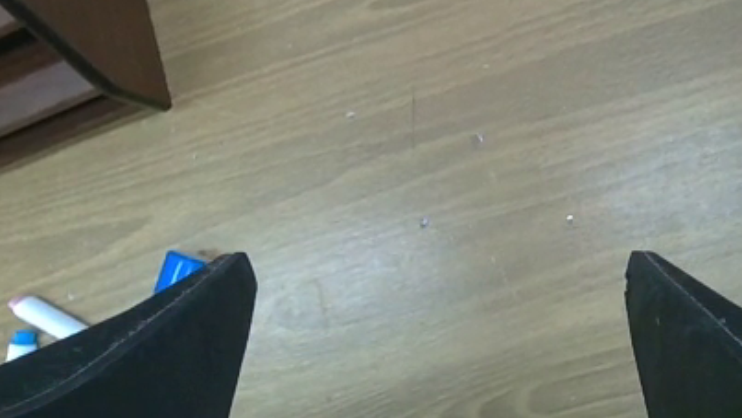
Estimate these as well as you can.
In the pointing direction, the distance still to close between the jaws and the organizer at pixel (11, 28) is 0.18 metres.
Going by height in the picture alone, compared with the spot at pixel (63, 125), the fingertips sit lower.
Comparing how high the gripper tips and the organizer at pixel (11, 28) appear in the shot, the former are lower.
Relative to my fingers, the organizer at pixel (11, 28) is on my left.
